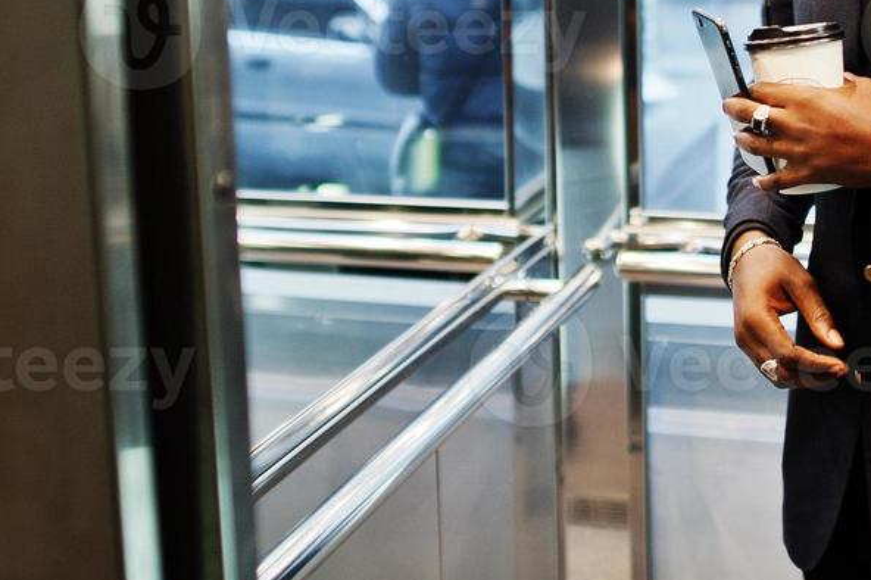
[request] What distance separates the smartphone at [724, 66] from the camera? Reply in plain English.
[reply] 4.7 feet from the camera.
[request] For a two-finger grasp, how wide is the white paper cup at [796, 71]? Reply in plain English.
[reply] I'd say 0.2 feet.
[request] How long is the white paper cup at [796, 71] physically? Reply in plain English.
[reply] Approximately 0.4 feet.
